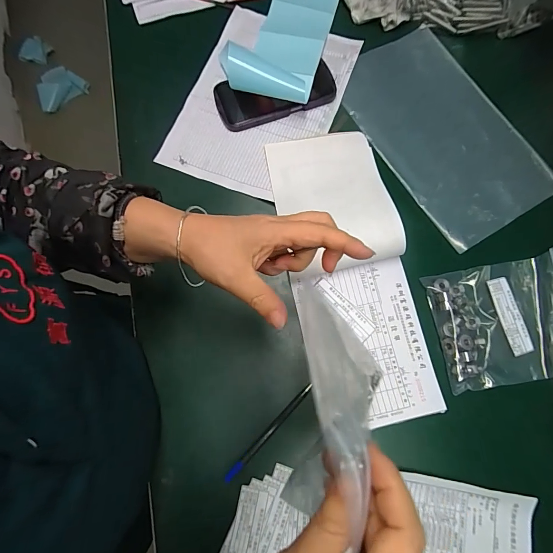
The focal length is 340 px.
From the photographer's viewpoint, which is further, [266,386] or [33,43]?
[33,43]

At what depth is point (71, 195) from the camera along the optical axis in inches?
10.24

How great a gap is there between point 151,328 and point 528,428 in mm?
465

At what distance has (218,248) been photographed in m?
0.236

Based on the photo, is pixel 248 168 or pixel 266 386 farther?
pixel 248 168

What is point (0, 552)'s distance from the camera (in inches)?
6.40

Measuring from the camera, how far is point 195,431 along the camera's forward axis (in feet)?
1.336

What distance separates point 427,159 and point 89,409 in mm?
488

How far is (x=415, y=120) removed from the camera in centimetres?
49.0

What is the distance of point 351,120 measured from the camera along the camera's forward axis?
492mm

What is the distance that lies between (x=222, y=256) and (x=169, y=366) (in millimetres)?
254

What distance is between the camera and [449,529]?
1.137 ft

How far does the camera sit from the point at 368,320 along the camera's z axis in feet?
1.343

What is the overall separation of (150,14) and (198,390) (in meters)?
0.572

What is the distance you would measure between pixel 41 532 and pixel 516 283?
1.684 feet

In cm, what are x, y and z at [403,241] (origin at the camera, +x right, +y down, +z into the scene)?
(15.6, -4.2, 40.5)

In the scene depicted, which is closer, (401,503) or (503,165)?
(401,503)

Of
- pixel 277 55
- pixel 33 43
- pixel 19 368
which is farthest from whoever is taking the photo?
pixel 33 43

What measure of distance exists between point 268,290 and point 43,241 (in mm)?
183

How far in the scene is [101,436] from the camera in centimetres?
23.9

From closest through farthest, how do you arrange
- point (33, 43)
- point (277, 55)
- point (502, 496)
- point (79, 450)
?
point (79, 450)
point (502, 496)
point (277, 55)
point (33, 43)

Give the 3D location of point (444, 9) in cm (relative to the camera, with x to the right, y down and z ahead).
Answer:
(26.1, -41.1, 52.4)

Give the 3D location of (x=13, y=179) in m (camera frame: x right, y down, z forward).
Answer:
(-0.192, -0.071, 0.266)
